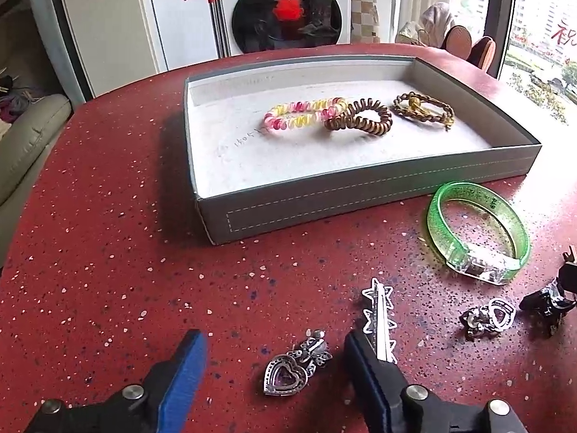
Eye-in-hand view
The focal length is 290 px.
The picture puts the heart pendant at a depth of 12 cm.
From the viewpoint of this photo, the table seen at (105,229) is 18 cm away.
